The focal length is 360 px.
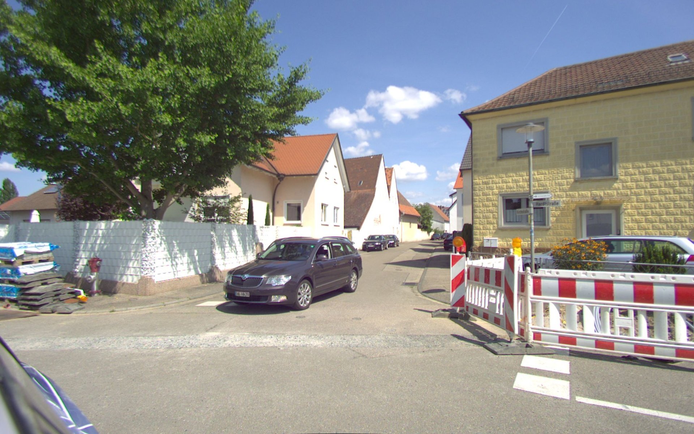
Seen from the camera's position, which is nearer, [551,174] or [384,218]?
[551,174]

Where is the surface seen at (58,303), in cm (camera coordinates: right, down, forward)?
(-653, 198, 832)

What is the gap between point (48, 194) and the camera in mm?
39735

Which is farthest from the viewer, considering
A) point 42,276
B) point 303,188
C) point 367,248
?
point 367,248

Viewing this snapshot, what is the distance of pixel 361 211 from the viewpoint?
36342mm

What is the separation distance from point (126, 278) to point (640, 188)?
1678 centimetres

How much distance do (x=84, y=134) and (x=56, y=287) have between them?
3.50m

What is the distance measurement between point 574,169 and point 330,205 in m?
15.3

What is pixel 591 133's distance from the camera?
1355cm

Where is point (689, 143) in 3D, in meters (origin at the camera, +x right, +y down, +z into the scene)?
(11.64, -2.37, 12.08)

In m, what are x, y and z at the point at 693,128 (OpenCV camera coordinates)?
(11.74, -2.84, 12.04)

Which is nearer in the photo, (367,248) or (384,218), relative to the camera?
(367,248)

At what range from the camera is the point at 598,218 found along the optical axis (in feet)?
44.6

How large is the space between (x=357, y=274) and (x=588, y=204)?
31.6 ft

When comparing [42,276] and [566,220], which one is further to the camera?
[566,220]

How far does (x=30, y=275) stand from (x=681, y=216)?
63.1 ft

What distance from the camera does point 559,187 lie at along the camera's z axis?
14.0m

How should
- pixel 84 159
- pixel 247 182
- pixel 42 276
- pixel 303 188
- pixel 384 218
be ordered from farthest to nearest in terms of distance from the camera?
pixel 384 218 > pixel 303 188 > pixel 247 182 > pixel 84 159 > pixel 42 276

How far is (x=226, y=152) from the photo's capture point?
1047cm

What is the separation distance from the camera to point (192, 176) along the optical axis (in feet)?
34.5

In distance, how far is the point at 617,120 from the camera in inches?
517

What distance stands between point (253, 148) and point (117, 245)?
4.52m

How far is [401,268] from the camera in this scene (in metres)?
17.9
